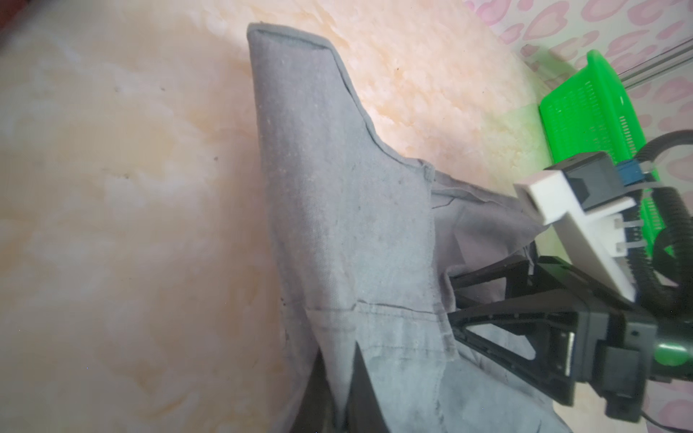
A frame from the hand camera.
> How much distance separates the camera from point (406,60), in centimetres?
29.7 centimetres
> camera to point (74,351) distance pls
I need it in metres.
0.110 metres
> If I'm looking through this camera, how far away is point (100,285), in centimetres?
11.9 centimetres
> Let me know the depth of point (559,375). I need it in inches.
5.9 inches
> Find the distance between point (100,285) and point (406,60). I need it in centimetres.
34.1 centimetres
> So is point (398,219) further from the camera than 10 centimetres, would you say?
Yes
